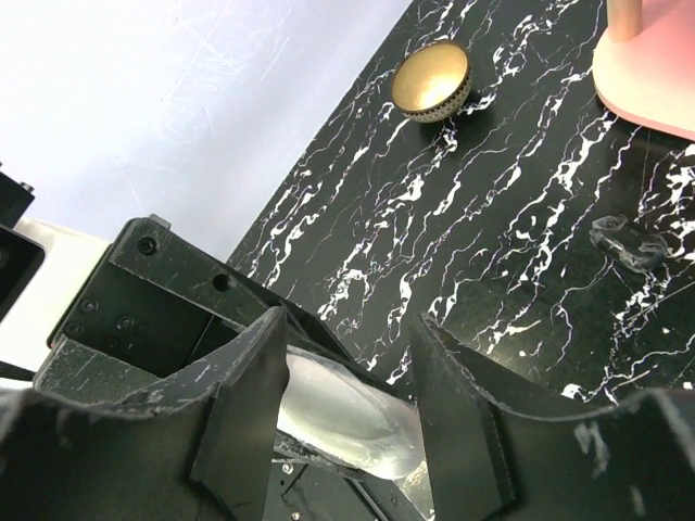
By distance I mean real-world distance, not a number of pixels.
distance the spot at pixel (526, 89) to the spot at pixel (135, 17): 19.6 inches
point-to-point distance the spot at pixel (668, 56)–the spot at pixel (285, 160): 21.2 inches
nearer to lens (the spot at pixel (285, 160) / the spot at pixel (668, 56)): the spot at pixel (668, 56)
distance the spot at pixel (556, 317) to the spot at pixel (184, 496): 17.2 inches
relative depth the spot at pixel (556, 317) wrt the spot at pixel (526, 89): -4.2 inches
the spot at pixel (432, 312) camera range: 19.9 inches
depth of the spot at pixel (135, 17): 20.6 inches
